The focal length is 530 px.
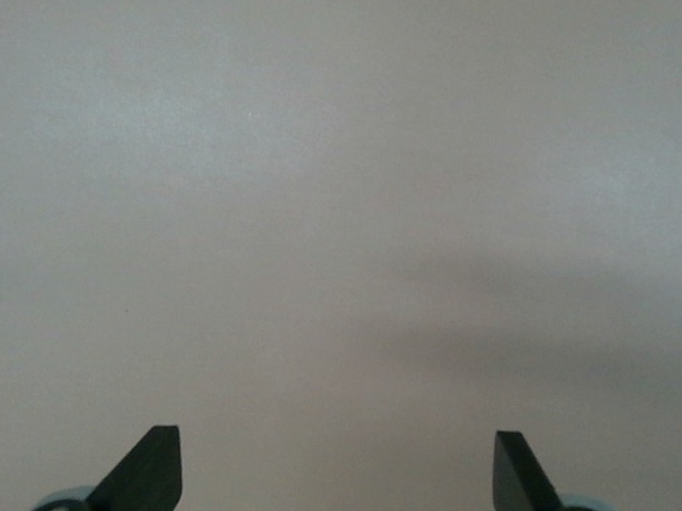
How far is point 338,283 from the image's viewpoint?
23.33 inches

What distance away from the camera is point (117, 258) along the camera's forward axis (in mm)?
595

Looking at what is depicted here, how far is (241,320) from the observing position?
1.965 feet

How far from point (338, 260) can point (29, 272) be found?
33.8 cm

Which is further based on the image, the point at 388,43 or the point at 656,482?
the point at 656,482

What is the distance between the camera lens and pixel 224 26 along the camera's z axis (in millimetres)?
569

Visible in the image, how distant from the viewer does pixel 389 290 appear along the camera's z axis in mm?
592

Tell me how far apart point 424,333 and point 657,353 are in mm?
275

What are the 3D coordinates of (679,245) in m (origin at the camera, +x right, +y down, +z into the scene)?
(0.386, -0.012, 0.581)

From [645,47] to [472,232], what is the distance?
0.277 m

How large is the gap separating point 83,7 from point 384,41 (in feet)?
1.038

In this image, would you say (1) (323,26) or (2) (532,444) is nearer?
(1) (323,26)

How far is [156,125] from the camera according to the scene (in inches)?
22.84

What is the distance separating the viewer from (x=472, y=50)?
22.28 inches

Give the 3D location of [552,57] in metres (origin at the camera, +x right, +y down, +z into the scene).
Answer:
(0.229, -0.216, 0.565)

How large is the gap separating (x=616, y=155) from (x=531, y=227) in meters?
0.123

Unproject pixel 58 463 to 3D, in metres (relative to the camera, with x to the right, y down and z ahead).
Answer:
(-0.321, 0.237, 0.619)

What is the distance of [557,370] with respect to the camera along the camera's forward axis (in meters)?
0.598

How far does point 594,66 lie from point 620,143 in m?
0.089

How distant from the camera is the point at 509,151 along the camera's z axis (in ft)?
1.888
